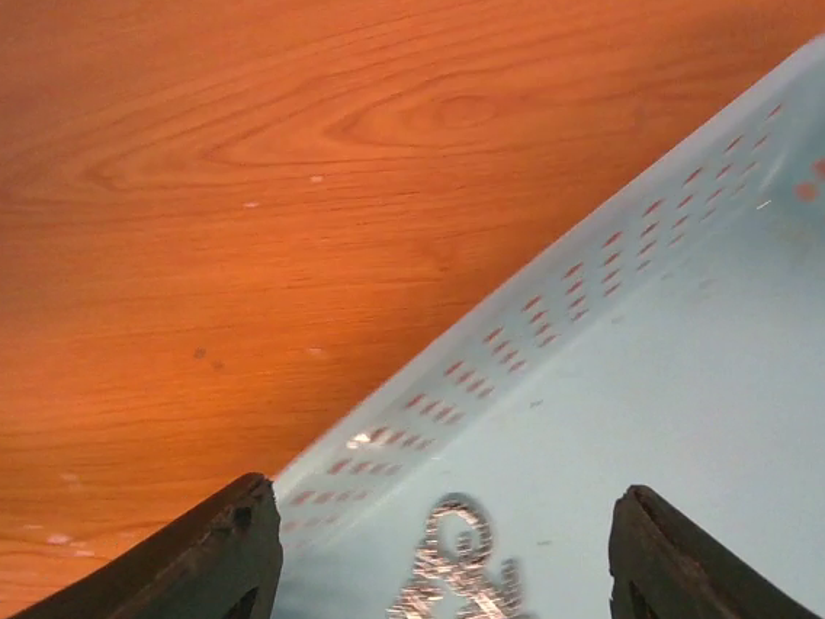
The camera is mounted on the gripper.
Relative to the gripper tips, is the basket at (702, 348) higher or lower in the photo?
higher
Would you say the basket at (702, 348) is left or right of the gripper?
right
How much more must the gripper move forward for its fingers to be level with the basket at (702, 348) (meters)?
0.116
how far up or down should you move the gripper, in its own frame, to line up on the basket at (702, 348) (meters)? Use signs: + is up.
-0.040
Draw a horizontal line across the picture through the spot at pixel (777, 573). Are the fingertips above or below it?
above
